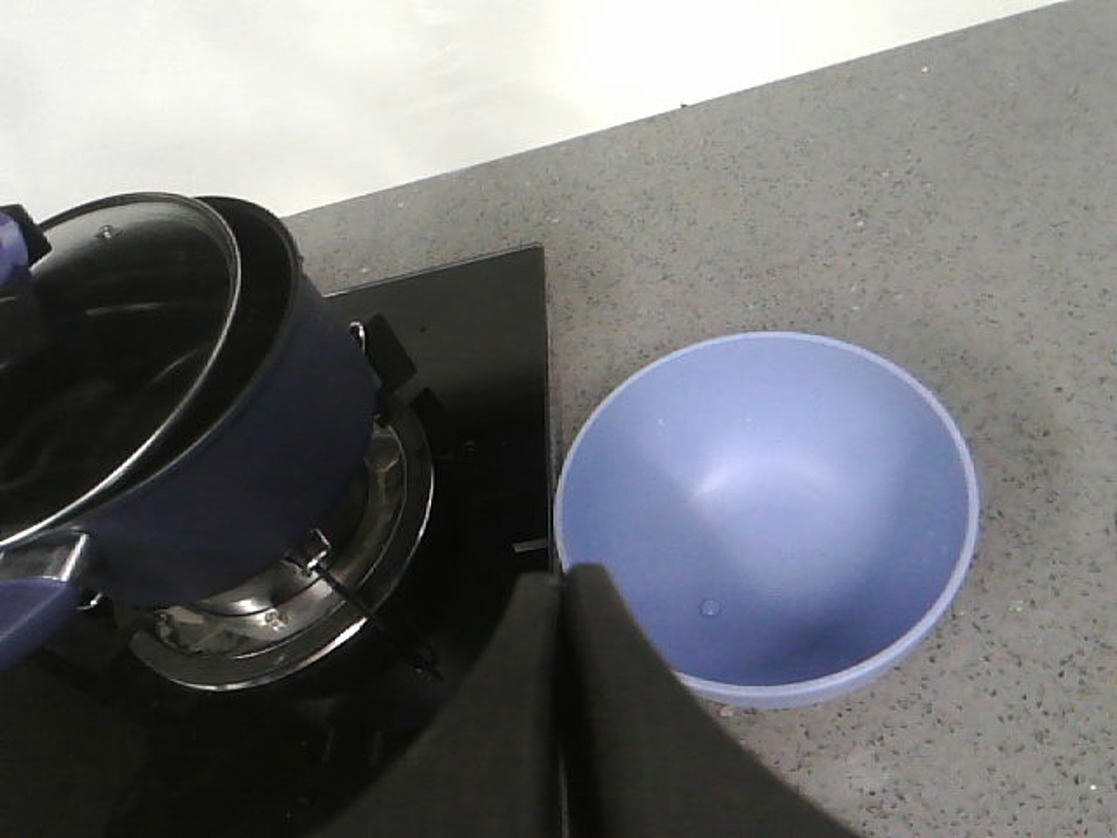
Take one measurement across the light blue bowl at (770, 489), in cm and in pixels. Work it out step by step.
Actual size ≈ 14.9 cm
Edge pixels: (637, 373), (916, 642)
Apparent size = √((916 − 637)² + (642 − 373)²) = 388 px
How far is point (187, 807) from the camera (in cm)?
37.1
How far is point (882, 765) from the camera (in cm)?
31.4
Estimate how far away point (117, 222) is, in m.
0.374
